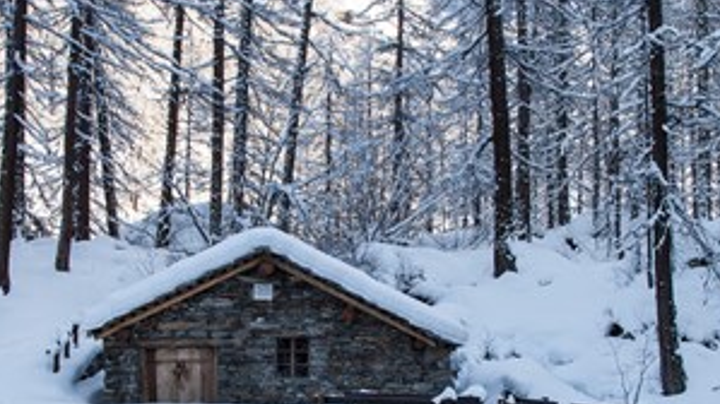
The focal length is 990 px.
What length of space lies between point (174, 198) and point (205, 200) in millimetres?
8130

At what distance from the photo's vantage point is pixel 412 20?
111ft

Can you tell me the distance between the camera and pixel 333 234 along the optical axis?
96.4 feet

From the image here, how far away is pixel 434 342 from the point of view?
21.4m

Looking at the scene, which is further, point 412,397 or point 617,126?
point 617,126

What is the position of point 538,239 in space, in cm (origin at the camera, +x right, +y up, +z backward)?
(563, -120, -3150)

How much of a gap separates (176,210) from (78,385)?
8358 mm

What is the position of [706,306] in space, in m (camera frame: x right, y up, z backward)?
(8.82, -2.68, -25.31)

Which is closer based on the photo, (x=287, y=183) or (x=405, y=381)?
(x=405, y=381)

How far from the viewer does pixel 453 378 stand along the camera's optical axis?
22.2 m

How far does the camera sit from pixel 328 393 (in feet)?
70.4

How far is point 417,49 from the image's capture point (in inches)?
1334

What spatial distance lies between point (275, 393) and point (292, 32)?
1453cm

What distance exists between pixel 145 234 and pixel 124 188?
1.79 meters

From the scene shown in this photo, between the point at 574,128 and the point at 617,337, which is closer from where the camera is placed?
the point at 617,337

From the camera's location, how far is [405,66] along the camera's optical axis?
35.0 meters

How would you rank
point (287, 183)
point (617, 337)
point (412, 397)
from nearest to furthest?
point (412, 397) < point (617, 337) < point (287, 183)

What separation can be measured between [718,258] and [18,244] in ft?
63.5

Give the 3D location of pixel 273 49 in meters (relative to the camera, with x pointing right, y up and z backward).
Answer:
(-2.68, 4.68, -30.86)

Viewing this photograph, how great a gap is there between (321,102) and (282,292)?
24834 millimetres

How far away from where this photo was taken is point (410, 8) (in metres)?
34.2

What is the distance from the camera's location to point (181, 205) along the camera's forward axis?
29.3 meters

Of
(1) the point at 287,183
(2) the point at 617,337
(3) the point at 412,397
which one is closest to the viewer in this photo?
(3) the point at 412,397
